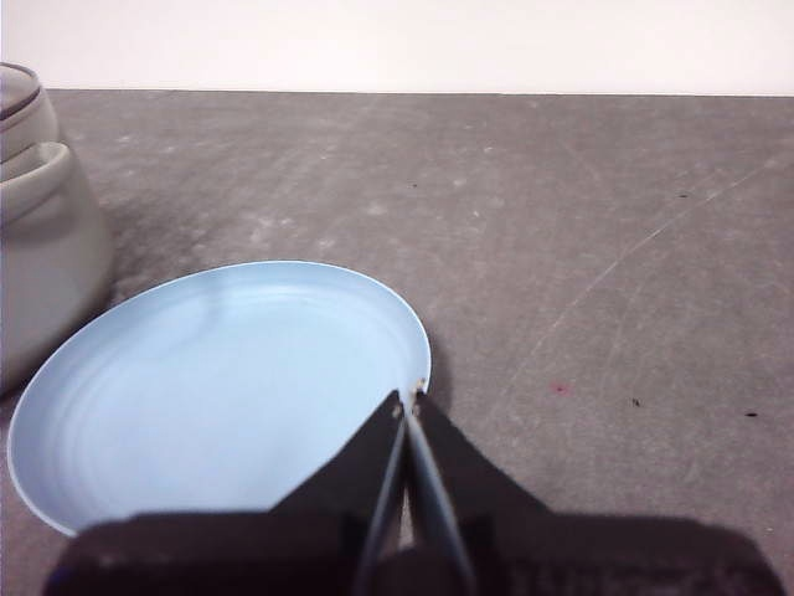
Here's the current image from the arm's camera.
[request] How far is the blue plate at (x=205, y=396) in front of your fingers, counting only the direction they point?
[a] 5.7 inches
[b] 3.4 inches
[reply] a
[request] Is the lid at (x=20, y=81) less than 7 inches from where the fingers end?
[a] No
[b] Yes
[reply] a
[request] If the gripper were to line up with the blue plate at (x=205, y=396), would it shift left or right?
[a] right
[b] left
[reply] b
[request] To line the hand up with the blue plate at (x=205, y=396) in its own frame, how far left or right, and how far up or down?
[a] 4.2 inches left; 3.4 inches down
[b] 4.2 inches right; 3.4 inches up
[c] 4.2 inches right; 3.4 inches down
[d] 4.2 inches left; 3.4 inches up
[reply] a
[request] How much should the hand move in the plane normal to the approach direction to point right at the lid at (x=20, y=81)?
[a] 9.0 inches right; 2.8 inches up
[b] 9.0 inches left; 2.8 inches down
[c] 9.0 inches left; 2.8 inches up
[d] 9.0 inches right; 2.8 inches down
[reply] c
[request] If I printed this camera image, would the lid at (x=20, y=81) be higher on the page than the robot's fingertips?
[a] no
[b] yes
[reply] b
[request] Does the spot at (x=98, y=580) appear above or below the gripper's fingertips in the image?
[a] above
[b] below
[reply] b
